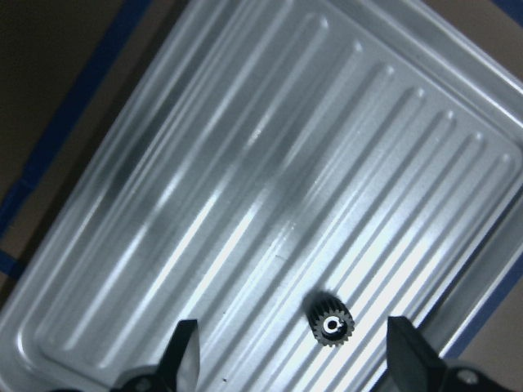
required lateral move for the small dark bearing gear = Right.
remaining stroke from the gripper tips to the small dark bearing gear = 3.5 cm.
